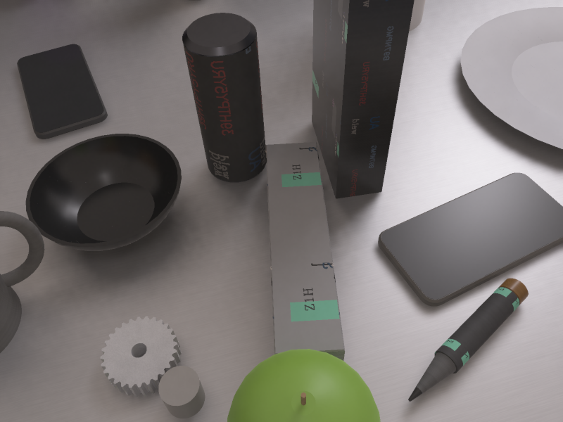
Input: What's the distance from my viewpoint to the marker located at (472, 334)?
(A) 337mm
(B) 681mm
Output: A
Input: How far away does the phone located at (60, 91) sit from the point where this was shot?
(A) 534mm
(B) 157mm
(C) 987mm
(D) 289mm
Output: A
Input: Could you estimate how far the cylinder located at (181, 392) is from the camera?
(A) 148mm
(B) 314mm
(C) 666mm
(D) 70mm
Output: B
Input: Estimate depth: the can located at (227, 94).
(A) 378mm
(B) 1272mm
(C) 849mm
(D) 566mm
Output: A
